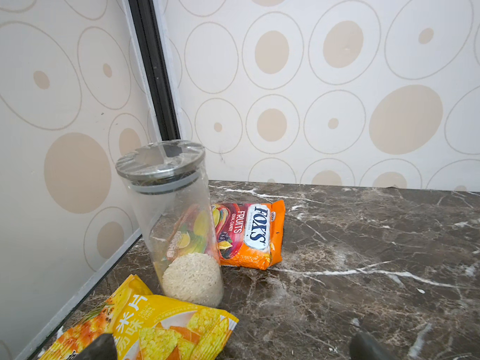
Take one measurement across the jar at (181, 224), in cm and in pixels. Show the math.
True size ~ 6.0 cm
Endpoints: (141, 231), (213, 220)
Size in the image = sqrt((213 - 141)**2 + (231 - 220)**2) = 73 px
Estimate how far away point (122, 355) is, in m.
0.178
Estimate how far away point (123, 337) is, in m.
0.190
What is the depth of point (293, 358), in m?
0.203
